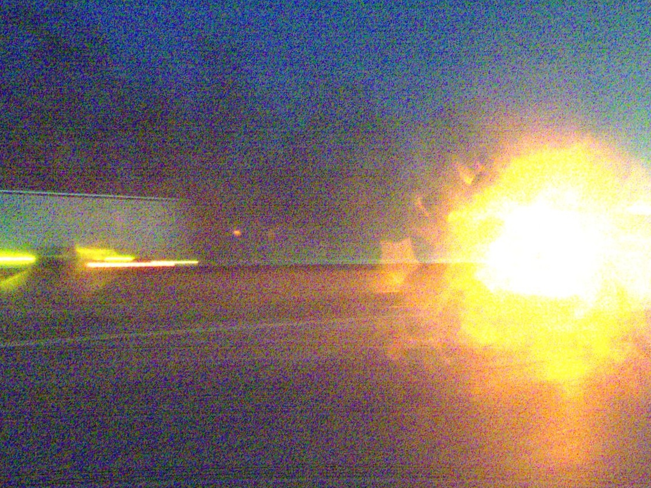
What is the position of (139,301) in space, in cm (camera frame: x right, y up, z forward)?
(-295, -88, 931)

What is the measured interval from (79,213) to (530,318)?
24.3m

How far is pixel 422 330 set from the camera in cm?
858

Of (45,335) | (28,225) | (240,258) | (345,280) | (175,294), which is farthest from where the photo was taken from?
(28,225)

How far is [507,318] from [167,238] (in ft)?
78.1

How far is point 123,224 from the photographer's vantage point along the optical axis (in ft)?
94.1

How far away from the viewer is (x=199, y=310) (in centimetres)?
952

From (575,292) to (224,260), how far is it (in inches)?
288

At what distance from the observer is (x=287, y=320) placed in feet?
31.3

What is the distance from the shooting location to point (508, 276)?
8508mm

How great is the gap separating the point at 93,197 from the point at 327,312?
72.0 ft

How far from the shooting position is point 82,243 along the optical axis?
91.2ft

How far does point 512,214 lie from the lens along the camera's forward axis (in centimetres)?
867

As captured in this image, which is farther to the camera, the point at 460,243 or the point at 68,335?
the point at 460,243

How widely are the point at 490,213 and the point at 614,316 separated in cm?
327

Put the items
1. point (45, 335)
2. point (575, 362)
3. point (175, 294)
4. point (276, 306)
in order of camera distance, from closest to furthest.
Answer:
point (575, 362), point (45, 335), point (175, 294), point (276, 306)

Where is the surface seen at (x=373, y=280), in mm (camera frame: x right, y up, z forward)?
(973, -693, 11473)

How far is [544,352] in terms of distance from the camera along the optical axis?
23.6 ft

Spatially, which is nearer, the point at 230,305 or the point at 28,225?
the point at 230,305

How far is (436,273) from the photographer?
9.37 meters

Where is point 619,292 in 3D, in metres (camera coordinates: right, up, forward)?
(5.12, -0.80, 9.74)

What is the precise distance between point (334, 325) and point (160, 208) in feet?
74.5

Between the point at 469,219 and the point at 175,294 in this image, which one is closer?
the point at 469,219
